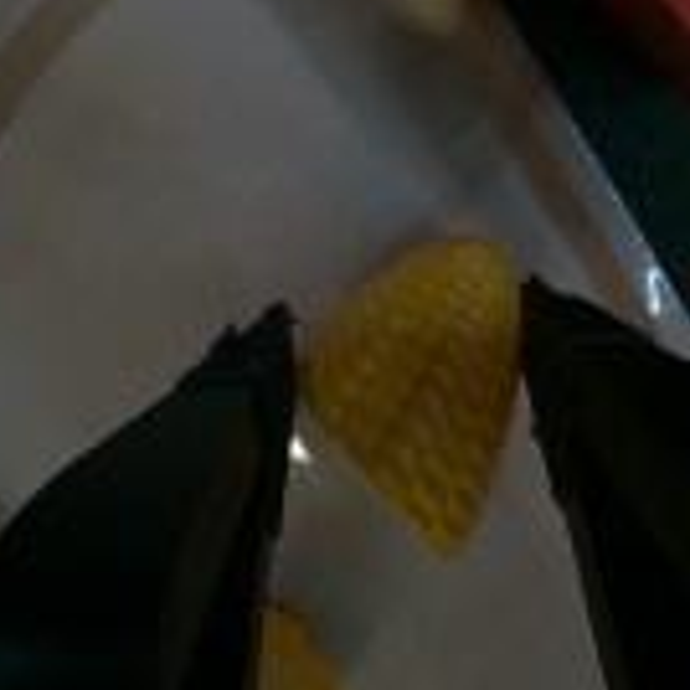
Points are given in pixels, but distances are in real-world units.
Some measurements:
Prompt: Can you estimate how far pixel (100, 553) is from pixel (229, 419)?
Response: 2.6cm.

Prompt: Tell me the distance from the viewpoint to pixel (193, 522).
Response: 8.4cm.

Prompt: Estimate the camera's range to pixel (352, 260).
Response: 19.1cm.

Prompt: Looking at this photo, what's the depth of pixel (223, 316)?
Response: 19.7cm.

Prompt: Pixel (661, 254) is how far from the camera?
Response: 18.3cm.

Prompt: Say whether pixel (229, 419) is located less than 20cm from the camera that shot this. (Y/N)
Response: Y.

